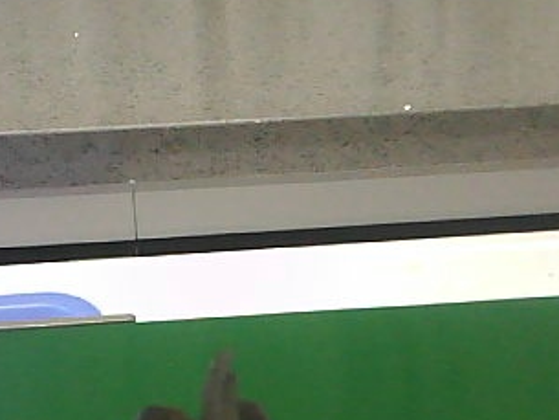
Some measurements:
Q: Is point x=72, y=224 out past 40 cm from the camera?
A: yes
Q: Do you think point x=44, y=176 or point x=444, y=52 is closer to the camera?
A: point x=44, y=176
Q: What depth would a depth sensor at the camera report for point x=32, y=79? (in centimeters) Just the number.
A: 61.9
